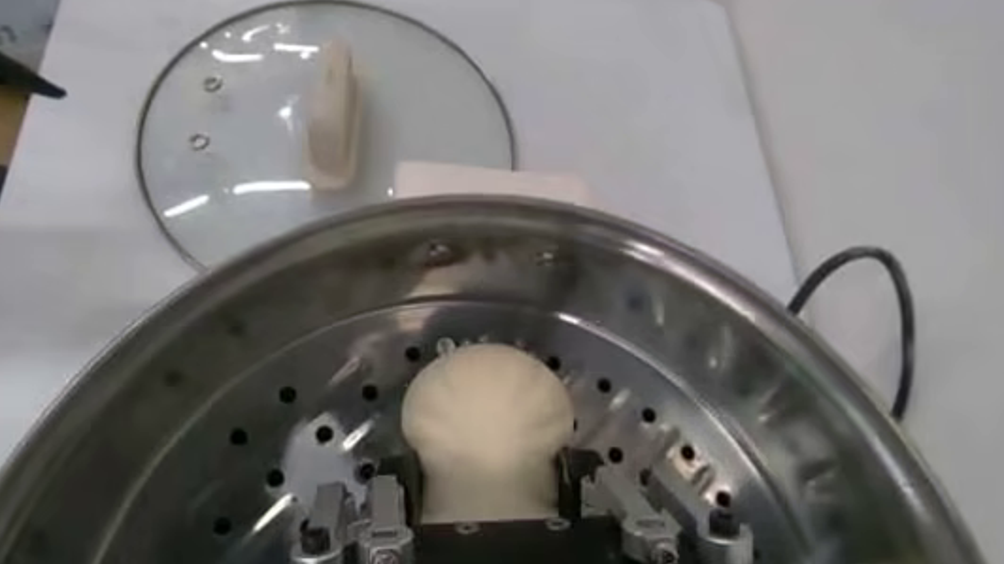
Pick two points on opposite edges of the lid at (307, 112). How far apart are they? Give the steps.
Real size ≈ 27.0 cm
Edges: (138, 168), (468, 60)
Apparent size = sqrt((468 - 138)^2 + (168 - 60)^2) = 347 px
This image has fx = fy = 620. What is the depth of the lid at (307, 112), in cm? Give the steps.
Depth = focal length * real size / apparent size = 620 * 27.0 / 347 = 48.2 cm
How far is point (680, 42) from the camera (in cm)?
56.3
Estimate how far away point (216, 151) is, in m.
0.459
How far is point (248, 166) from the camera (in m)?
0.455
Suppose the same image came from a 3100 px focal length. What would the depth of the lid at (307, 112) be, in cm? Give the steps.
Depth = focal length * real size / apparent size = 3100 * 27.0 / 347 = 241.2 cm
